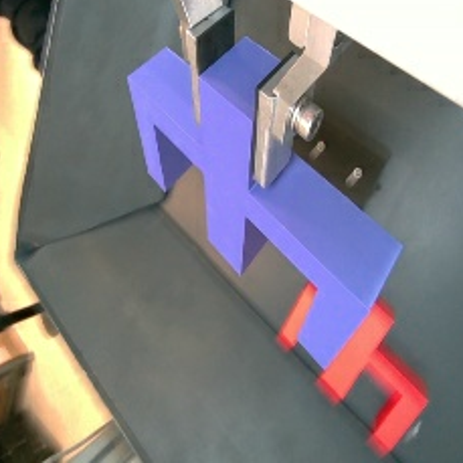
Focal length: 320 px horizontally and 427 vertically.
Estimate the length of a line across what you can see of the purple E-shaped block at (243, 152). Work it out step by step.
Real span ≈ 15.4 cm
Edges: (157, 54), (374, 299)
Span in the image = √((374 − 157)² + (299 − 54)²) = 327 px
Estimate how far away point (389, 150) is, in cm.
36.4
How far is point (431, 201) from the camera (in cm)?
34.7
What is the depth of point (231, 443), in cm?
39.4
